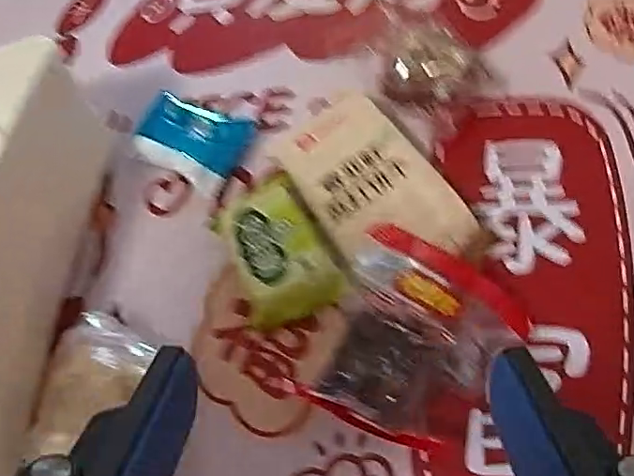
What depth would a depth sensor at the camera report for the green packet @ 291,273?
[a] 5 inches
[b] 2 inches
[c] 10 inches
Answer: [c] 10 inches
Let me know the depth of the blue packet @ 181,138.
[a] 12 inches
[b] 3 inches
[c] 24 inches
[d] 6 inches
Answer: [a] 12 inches
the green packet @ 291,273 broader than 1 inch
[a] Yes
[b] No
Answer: [a] Yes
